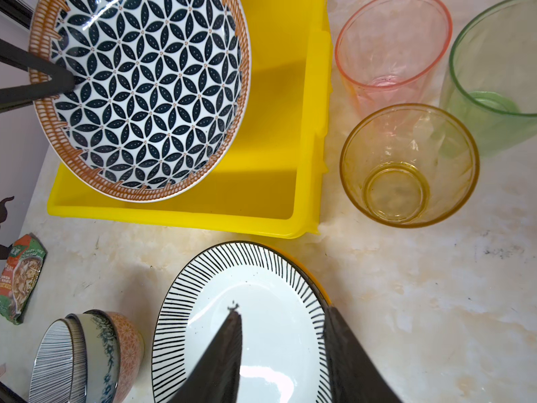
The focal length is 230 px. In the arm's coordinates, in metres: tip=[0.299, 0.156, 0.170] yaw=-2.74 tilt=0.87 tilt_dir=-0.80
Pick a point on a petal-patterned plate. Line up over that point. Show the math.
Petal-patterned plate: at (142, 129)
Spot straight below the gripper: (340, 291)
Gap right in the image ≈ -0.160 m
Gap up in the image ≈ 0.145 m
Image right, in the arm's axes = (cos(yaw), sin(yaw)) = (cos(-2.74), sin(-2.74)) = (-0.920, -0.391)
Image up, in the arm's axes = (-sin(yaw), cos(yaw)) = (0.391, -0.920)
Move = gap right · image right + gap up · image up = -0.160 · (-0.920, -0.391) + 0.145 · (0.391, -0.920) = (0.204, -0.071) m
Target = tip + move = (0.299, 0.156) + (0.204, -0.071) = (0.503, 0.085) m
Distance to move = √(0.204² + (-0.071)²) = 0.216 m
Lined up before moving (within 0.02 m)? 0.216 ≥ 0.02, so no
